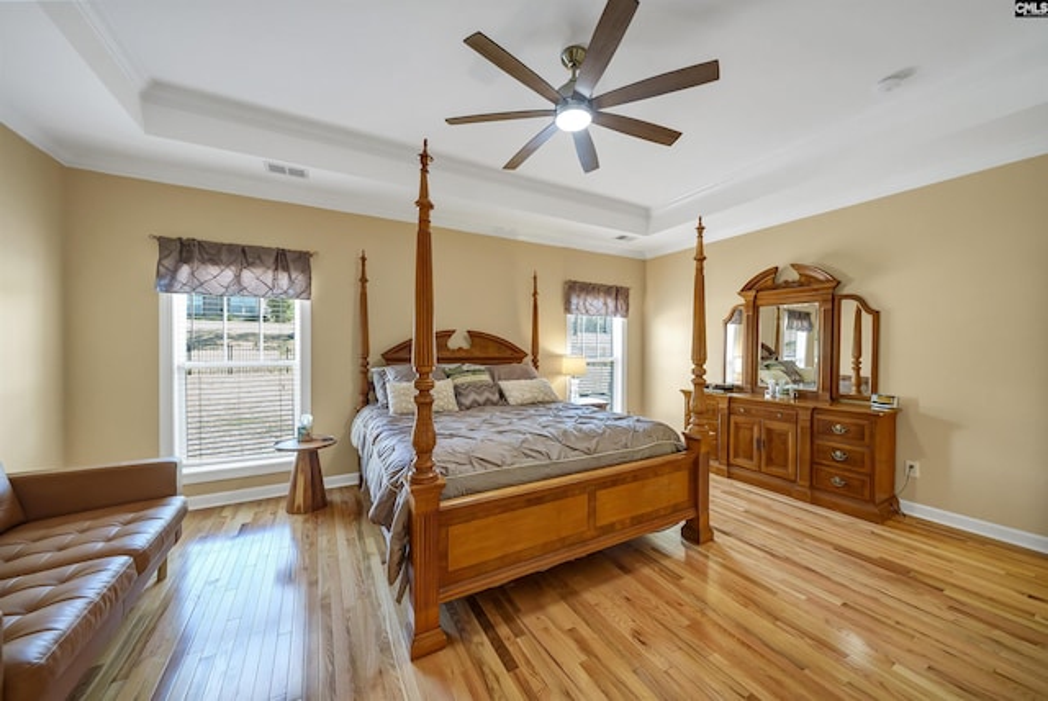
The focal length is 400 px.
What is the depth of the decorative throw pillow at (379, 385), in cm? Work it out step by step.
Endpoints: (379, 366), (380, 406)
True size ≈ 36.3 cm
Size in pixels = √((380 − 379)² + (406 − 366)²) = 40 px
Depth = focal length × true size / size in pixels = 400 × 36.3 / 40 = 363.0 cm
